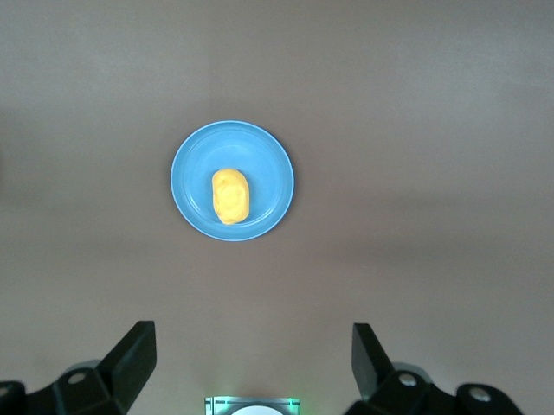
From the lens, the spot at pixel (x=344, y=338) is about 647 millimetres away.
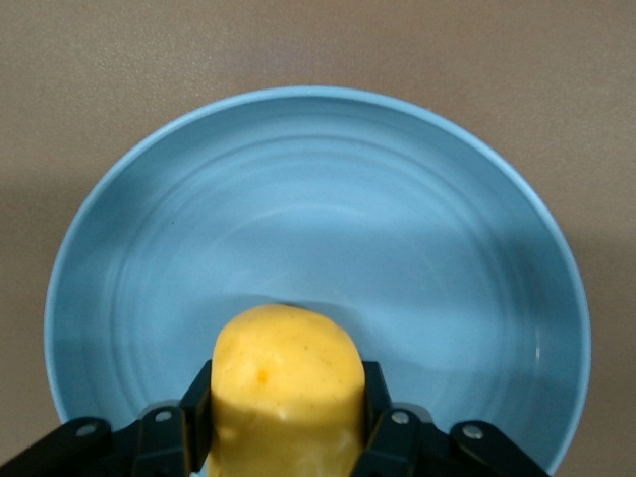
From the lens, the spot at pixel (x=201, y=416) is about 127 millimetres away.
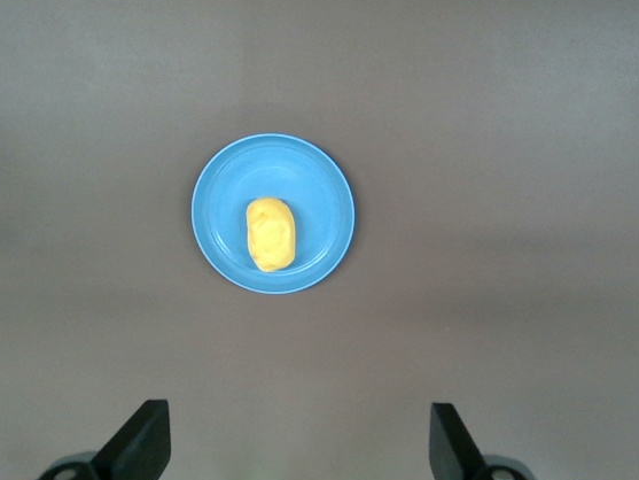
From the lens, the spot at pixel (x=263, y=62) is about 526 millimetres away.
